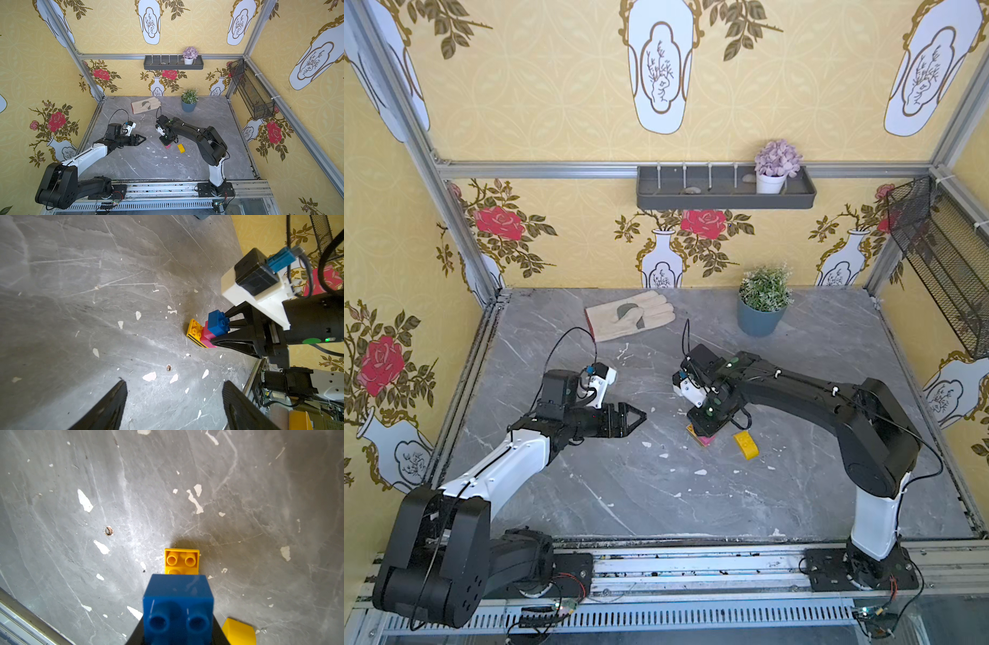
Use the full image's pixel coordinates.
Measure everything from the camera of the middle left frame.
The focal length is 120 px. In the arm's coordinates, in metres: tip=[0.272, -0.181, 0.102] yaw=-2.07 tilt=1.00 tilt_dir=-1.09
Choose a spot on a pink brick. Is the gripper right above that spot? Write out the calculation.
Pink brick: at (206, 333)
Where the gripper would land: (129, 376)
Gap right in the picture ~ 0.119 m
Gap up in the picture ~ 0.063 m
Picture right, in the arm's axes = (cos(yaw), sin(yaw)) = (cos(-2.07), sin(-2.07)) = (-0.479, -0.878)
Picture up, in the arm's axes = (-sin(yaw), cos(yaw)) = (0.878, -0.479)
Move = gap right * picture right + gap up * picture up = 0.119 * (-0.479, -0.878) + 0.063 * (0.878, -0.479) = (-0.002, -0.135) m
New position = tip + move = (0.272, -0.181) + (-0.002, -0.135) = (0.270, -0.316) m
Distance to move = sqrt((-0.002)**2 + (-0.135)**2) = 0.135 m
Lined up (within 0.02 m)? 0.135 >= 0.02, so no
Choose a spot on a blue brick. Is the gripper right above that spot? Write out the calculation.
Blue brick: at (216, 323)
Where the gripper would land: (129, 376)
Gap right in the picture ~ 0.104 m
Gap up in the picture ~ 0.072 m
Picture right, in the arm's axes = (cos(yaw), sin(yaw)) = (cos(-2.07), sin(-2.07)) = (-0.479, -0.878)
Picture up, in the arm's axes = (-sin(yaw), cos(yaw)) = (0.878, -0.479)
Move = gap right * picture right + gap up * picture up = 0.104 * (-0.479, -0.878) + 0.072 * (0.878, -0.479) = (0.013, -0.126) m
New position = tip + move = (0.272, -0.181) + (0.013, -0.126) = (0.285, -0.307) m
Distance to move = sqrt(0.013**2 + (-0.126)**2) = 0.127 m
Lined up (within 0.02 m)? 0.127 >= 0.02, so no
